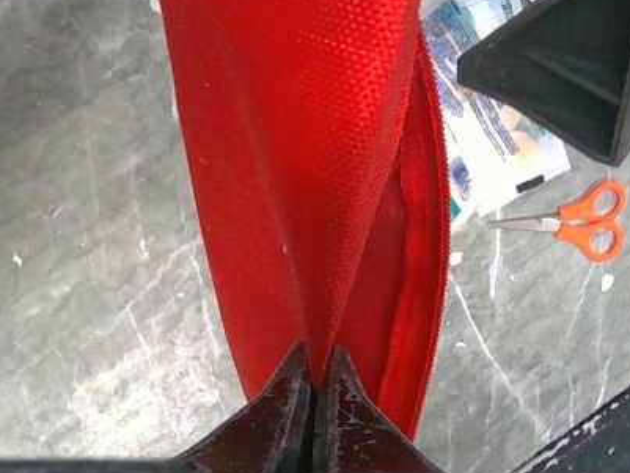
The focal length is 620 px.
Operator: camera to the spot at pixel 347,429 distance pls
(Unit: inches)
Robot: Close to 3.6 in.
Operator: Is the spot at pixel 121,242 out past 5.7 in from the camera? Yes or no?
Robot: yes
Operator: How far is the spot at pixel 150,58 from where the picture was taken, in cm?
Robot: Maybe 25.3 cm.
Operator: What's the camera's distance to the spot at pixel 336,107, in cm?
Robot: Close to 11.0 cm.
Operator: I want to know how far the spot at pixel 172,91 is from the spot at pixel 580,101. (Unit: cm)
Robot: Somewhere around 15.8 cm.
